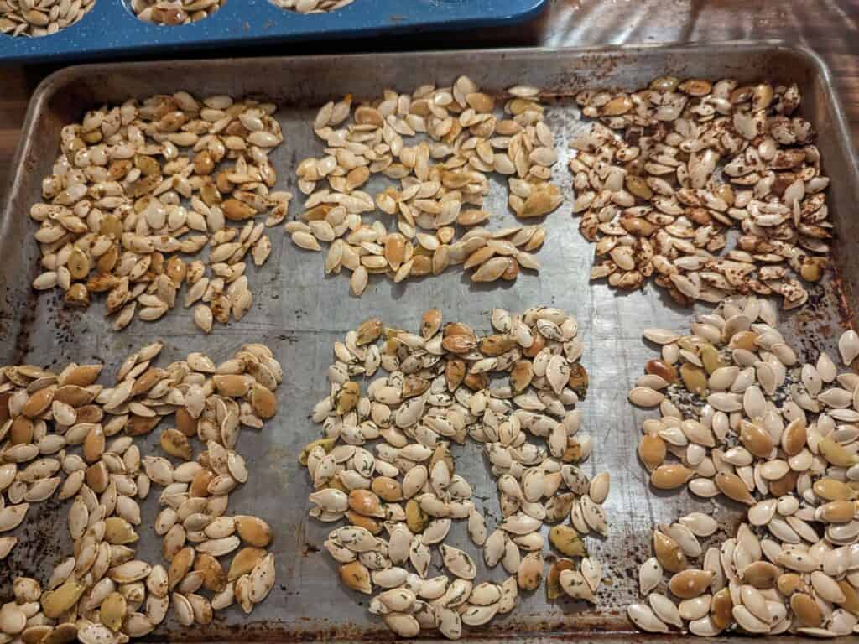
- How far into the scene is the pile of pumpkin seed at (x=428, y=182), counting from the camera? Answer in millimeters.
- 466 mm
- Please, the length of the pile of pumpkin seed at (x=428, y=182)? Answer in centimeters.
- 14.5 cm
